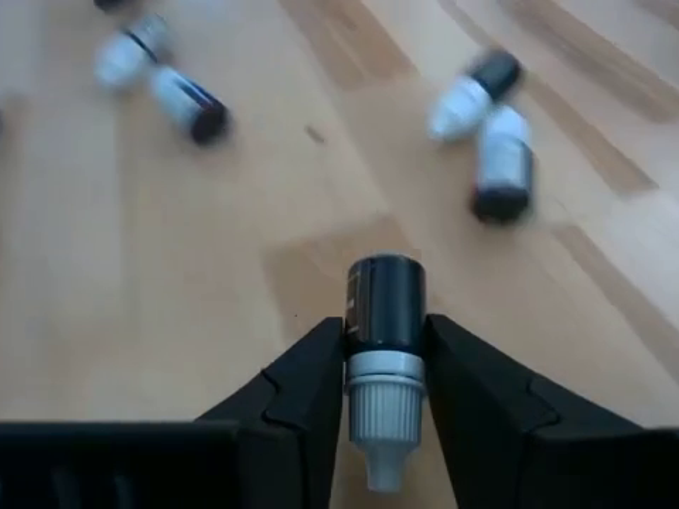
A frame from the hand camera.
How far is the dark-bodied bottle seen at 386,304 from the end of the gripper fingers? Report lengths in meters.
0.014 meters
